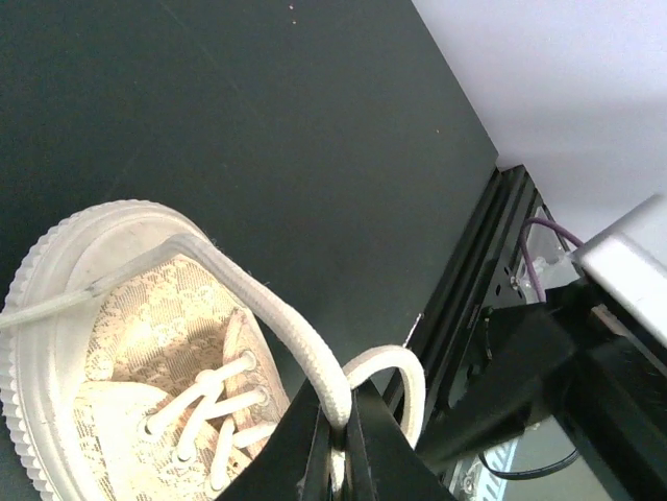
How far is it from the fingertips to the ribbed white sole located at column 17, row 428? Approx. 12.6 centimeters
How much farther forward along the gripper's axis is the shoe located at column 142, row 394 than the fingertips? Approx. 3.7 centimeters
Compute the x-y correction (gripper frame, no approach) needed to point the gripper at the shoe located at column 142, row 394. Left: 7.0 centimeters and down: 3.7 centimeters
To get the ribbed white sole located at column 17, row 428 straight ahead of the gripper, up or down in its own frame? Down
